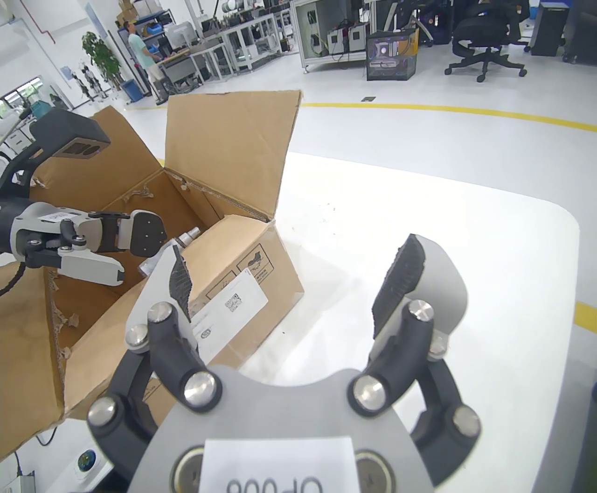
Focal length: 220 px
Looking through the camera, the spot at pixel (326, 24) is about 2.8 meters away.
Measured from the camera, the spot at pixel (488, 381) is 0.2 meters away.
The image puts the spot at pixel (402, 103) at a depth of 1.9 meters.
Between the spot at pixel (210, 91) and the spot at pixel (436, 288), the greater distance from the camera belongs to the spot at pixel (210, 91).
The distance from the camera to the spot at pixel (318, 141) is 1.9 meters.
